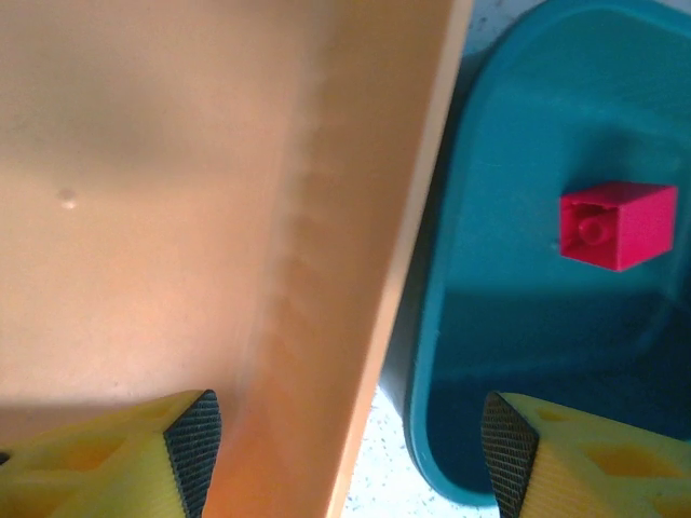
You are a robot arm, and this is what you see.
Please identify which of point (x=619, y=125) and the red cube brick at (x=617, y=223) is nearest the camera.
red cube brick at (x=617, y=223)
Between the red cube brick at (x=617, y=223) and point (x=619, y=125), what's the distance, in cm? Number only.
6.3
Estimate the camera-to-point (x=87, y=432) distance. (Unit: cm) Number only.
6.9
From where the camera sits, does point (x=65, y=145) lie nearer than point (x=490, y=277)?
yes
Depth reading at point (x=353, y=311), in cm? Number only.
11.7
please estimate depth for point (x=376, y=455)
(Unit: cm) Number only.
20.8
